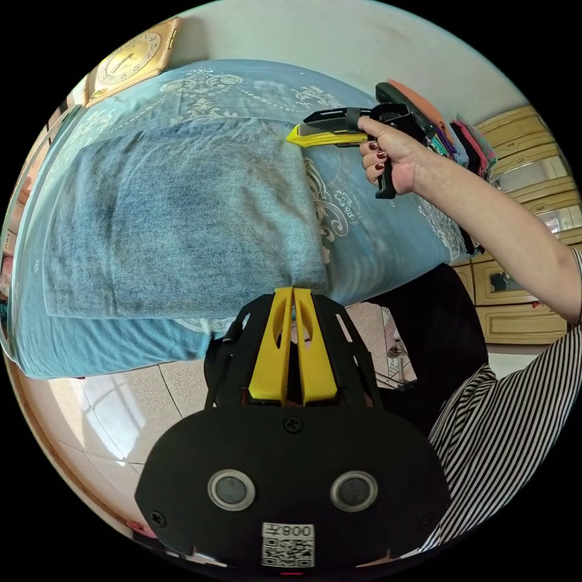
> Is the spot at pixel column 167, row 414 nearer than 20 inches to the camera or not? Answer in JSON.
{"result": false}
> Is the spot at pixel column 370, row 217 nearer than 9.2 inches to the camera or not? Answer in JSON.
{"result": false}
> Is the spot at pixel column 250, row 422 nearer than 3 inches to the camera or not? Answer in JSON.
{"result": true}
> Is the spot at pixel column 185, row 396 nearer than 10 inches to the camera or not? Answer in JSON.
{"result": false}
> Is the spot at pixel column 382, row 267 nearer than 20 inches to the camera or not? Answer in JSON.
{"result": true}
> Is the spot at pixel column 156, row 401 nearer than 70 inches to the camera or not? Answer in JSON.
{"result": true}
> How far is the spot at pixel column 382, row 267 from the spot at pixel column 185, row 396? In inches, please. Answer in JSON.
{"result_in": 44.9}
